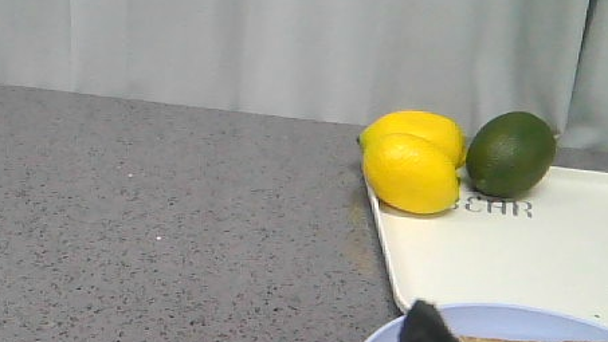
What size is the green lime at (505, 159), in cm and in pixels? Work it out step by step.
Physical size ~ 7.7 cm
Opposite edges: (477, 188), (544, 121)
Size in pixels = sqrt((544 - 477)**2 + (188 - 121)**2) = 95 px
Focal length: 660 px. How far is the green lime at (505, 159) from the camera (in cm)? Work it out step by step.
Distance from the camera = focal length * physical size / size in pixels = 660 * 7.7 / 95 = 53.5 cm
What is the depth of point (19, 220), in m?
0.49
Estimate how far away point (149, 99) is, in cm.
72.6
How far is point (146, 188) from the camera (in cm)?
55.4
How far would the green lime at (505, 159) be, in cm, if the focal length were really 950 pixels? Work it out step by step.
Distance from the camera = focal length * physical size / size in pixels = 950 * 7.7 / 95 = 77.0 cm
